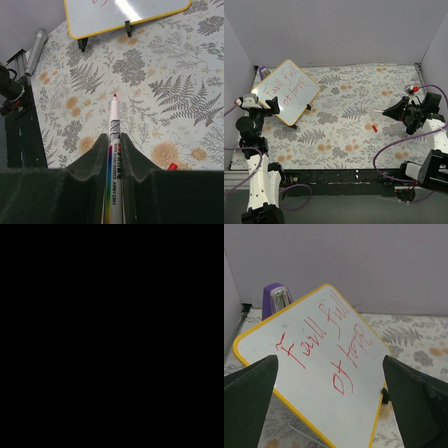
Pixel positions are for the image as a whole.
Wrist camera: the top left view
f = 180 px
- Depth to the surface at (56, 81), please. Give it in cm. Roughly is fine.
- About 58 centimeters from the camera.
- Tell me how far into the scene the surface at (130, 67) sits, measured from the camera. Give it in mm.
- Close to 461 millimeters.
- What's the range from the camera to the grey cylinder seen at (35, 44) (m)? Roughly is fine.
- I'd estimate 0.73 meters.
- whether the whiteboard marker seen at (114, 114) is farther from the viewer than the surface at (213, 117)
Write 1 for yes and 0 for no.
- 0
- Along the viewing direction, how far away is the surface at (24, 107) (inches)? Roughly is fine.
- 23 inches.
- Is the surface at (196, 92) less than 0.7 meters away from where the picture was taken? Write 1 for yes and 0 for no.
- 1
